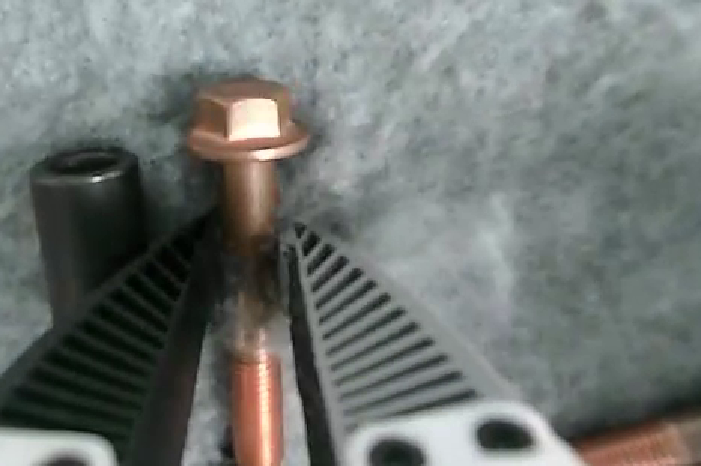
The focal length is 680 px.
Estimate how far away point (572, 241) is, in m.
0.115
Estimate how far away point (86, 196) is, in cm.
10.3
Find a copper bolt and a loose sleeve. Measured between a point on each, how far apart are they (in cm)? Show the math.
Copper bolt: pixel (245, 131), depth ≈ 9.7 cm
Loose sleeve: pixel (89, 215), depth ≈ 10.4 cm
Difference across the image ≈ 2.8 cm
Depth difference = 10.4 − 9.7 = 0.7 cm
Total distance = √(difference across the image² + depth difference²) = √(2.8² + 0.7²) = 2.9 cm
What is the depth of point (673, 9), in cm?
10.3
